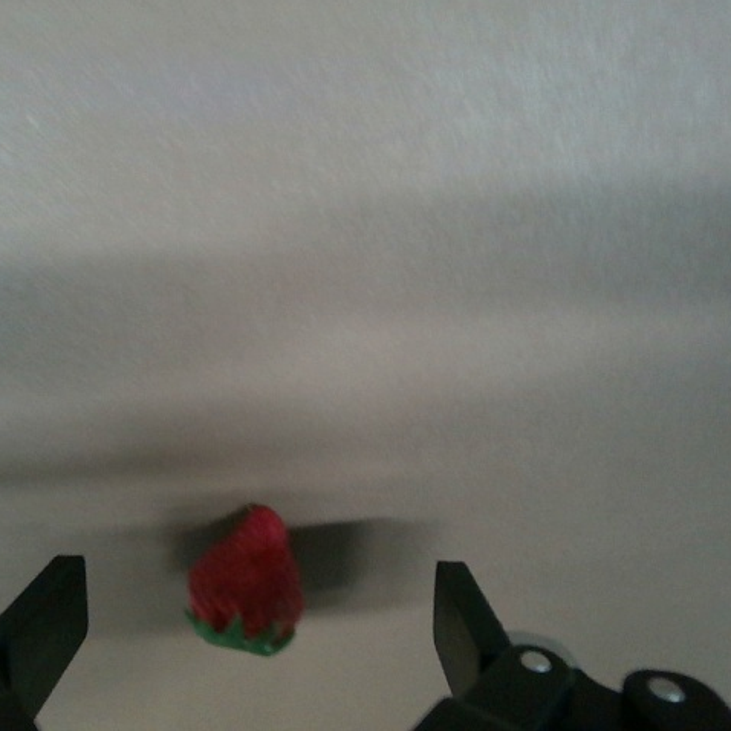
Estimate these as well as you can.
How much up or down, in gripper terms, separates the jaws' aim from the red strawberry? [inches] 0.3 inches up
